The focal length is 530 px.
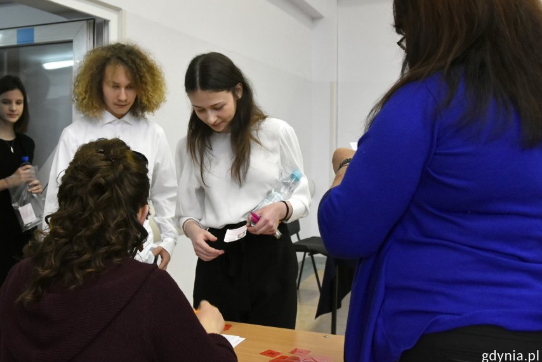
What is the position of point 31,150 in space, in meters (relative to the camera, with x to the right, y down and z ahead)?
(-1.48, -0.19, 3.30)

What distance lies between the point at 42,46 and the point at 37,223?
3.91 feet

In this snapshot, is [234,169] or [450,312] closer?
[450,312]

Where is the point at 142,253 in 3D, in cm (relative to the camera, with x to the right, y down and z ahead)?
(-50, 28, 208)

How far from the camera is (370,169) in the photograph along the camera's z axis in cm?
90

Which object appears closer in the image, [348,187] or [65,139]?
[348,187]

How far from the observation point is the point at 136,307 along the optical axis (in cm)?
99

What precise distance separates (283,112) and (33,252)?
5171 mm

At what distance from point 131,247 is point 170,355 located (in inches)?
9.3

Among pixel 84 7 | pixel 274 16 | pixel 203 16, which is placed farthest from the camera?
pixel 274 16

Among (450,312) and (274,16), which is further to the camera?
(274,16)

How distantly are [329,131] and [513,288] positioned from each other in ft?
21.0

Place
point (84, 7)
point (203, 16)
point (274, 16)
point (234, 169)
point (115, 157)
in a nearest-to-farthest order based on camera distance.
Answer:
point (115, 157) < point (234, 169) < point (84, 7) < point (203, 16) < point (274, 16)

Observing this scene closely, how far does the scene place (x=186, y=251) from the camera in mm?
4168

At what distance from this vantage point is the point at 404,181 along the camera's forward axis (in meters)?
0.89

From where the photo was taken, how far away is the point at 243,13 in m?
5.06

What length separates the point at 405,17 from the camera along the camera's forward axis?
3.20ft

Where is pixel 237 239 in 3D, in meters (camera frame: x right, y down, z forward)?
(-0.12, 0.20, 1.85)

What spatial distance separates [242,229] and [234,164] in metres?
0.25

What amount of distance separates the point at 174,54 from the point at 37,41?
976mm

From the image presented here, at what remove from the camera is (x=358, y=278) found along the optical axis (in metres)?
1.02

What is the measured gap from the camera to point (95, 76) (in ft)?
7.47

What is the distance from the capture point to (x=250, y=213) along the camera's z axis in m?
1.97
